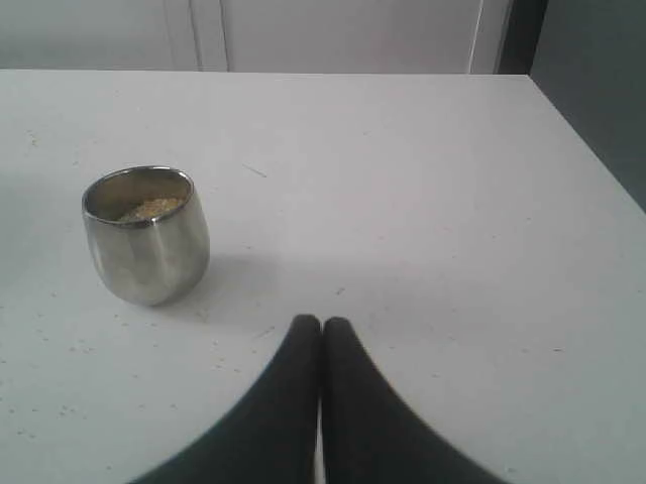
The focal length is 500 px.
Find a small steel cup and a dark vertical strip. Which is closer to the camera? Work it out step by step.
Small steel cup: at (148, 259), depth ≈ 30.6 cm
Dark vertical strip: at (523, 27), depth ≈ 82.1 cm
Depths: 30.6 < 82.1
Closer to the camera: small steel cup
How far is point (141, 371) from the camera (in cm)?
30.1
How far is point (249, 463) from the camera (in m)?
0.061
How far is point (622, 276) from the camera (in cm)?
35.5
